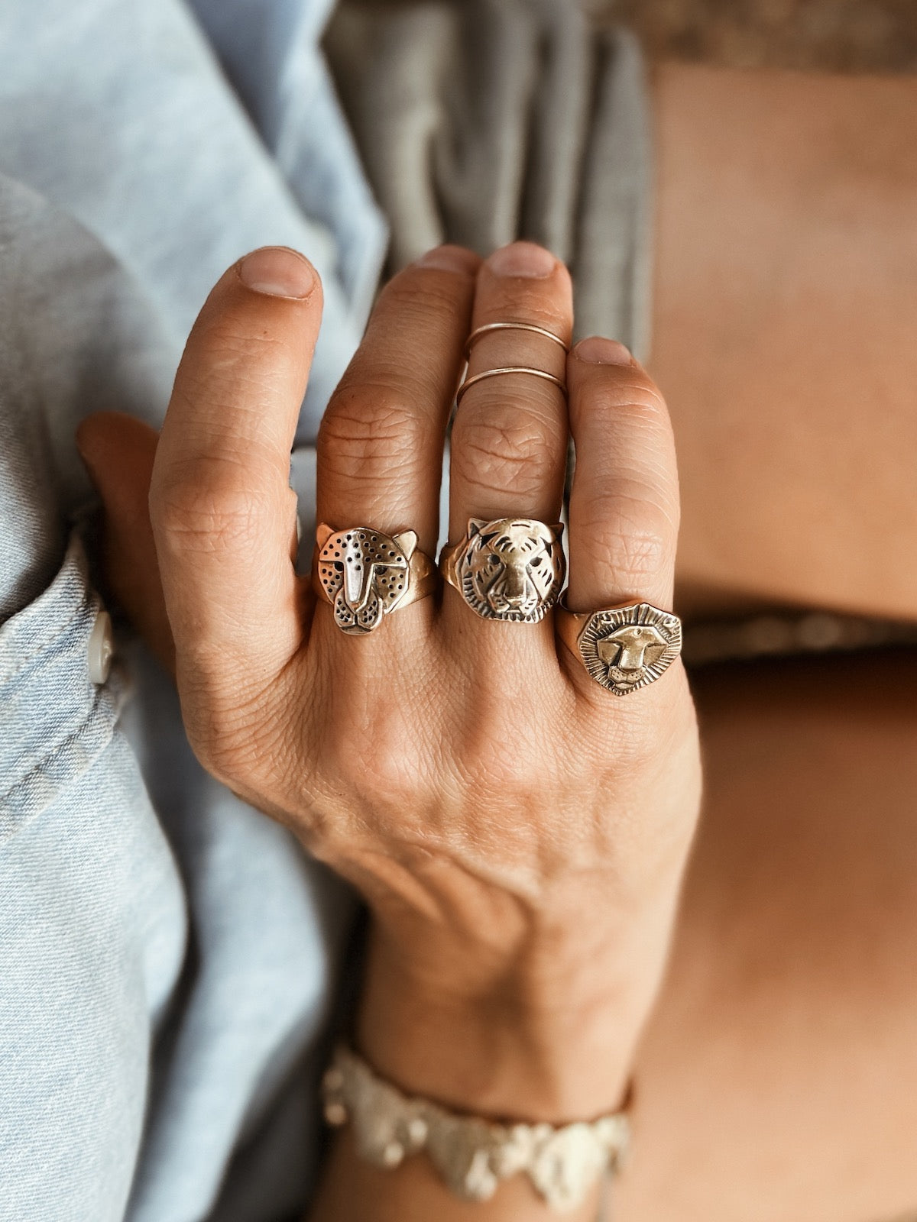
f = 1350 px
How much distance lies between the silver bracelet near [471, 1139] and the thin stacking ring near [509, 370], point to point, in centimetres? 15.9 centimetres
How far back from the lens is point [373, 757], in centimetres? 22.0 centimetres
For this image, determine the depth of point [268, 785]. I need it in centimetres. 23.1 centimetres
The tiger head ring near [507, 568] is how far from the camera, in centimetres? 20.3 centimetres
Which is closer to the camera if you compare the thin stacking ring near [509, 370] and the silver bracelet? The thin stacking ring
